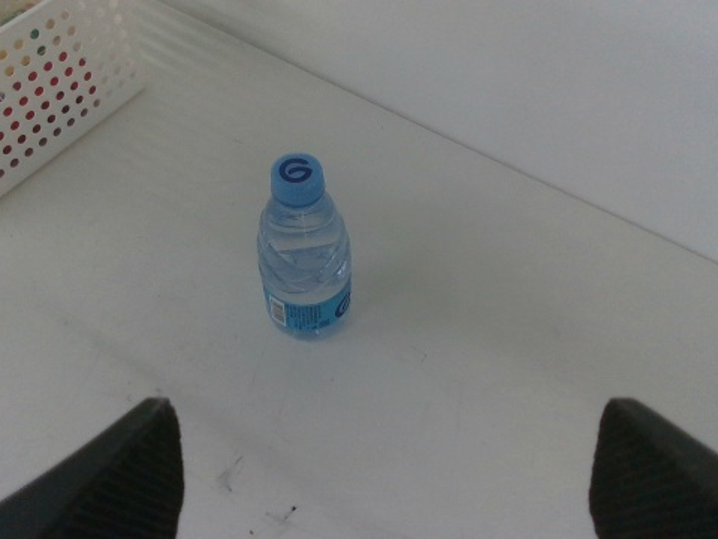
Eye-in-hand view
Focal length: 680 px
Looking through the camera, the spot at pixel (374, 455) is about 0.482 meters away.
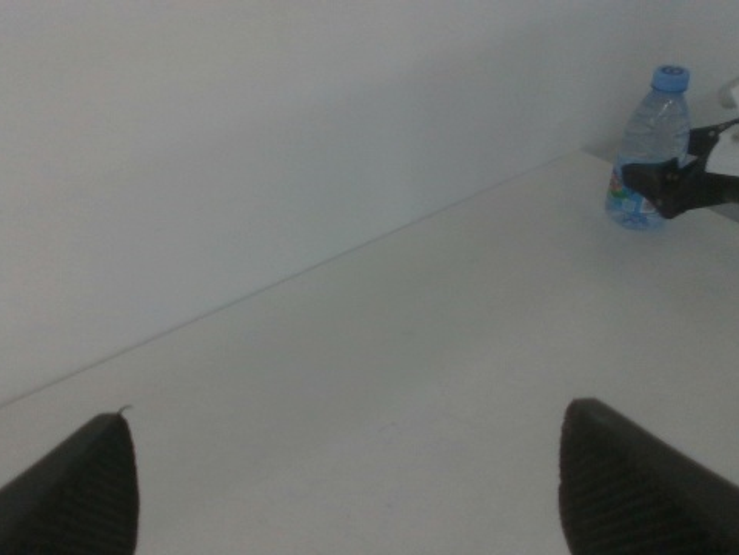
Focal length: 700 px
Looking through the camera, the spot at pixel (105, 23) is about 0.474 meters away.
